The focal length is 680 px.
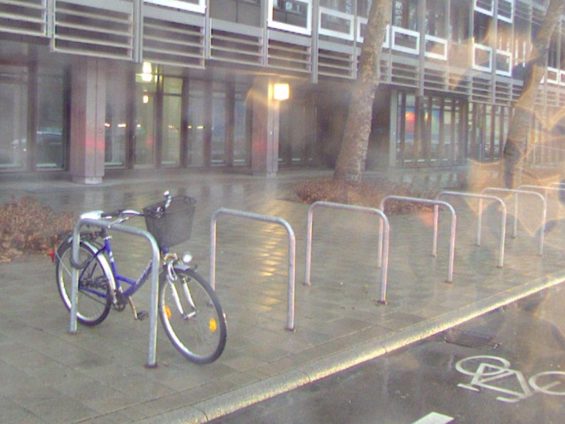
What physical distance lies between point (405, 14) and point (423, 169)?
6876 mm

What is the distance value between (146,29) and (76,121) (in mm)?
2955

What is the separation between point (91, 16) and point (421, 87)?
51.0 feet

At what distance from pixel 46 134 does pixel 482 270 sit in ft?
56.0

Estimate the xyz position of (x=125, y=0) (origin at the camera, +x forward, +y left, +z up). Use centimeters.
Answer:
(1493, 351, 462)

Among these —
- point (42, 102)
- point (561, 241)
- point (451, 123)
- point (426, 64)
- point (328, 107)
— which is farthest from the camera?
point (451, 123)

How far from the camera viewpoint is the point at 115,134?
20959 millimetres

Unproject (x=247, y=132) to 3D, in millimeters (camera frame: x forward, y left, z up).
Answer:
(27813, 1444, 3091)

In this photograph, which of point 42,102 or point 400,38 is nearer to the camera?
point 42,102

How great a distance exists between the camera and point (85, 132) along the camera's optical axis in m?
16.2

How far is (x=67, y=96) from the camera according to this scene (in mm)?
18840

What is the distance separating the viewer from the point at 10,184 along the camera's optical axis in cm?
1484

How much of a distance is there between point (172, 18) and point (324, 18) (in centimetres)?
865

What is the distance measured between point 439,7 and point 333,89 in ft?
19.9

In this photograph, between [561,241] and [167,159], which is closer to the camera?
[561,241]

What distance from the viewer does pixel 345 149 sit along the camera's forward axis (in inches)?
632

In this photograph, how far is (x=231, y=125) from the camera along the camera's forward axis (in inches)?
987

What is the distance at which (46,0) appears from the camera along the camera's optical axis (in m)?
13.2

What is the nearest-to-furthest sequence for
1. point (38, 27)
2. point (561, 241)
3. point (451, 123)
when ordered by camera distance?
point (561, 241)
point (38, 27)
point (451, 123)

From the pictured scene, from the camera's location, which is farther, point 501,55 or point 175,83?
point 501,55

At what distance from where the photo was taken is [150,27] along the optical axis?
56.1ft

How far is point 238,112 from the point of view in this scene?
91.7 feet

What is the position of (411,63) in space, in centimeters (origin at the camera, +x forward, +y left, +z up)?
(2776, -486, 560)
